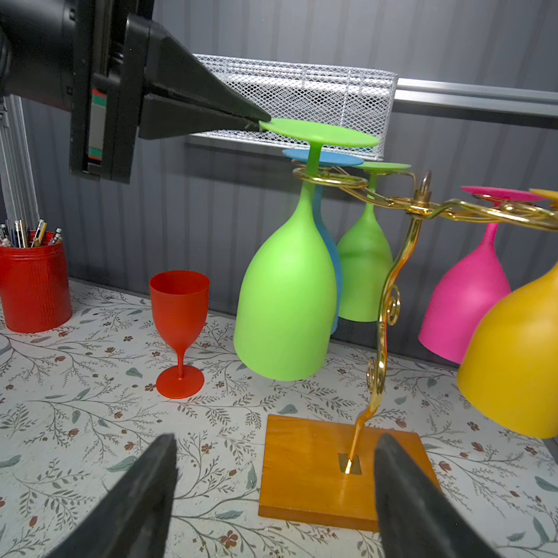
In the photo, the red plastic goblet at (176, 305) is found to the left of the gripper.
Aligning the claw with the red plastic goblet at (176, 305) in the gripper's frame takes 0.128 metres to the left and 0.136 metres down.
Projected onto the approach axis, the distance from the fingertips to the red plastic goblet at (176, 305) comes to 0.292 metres.
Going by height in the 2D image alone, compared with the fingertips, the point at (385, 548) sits lower.
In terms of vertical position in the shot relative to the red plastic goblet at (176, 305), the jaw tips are further down.
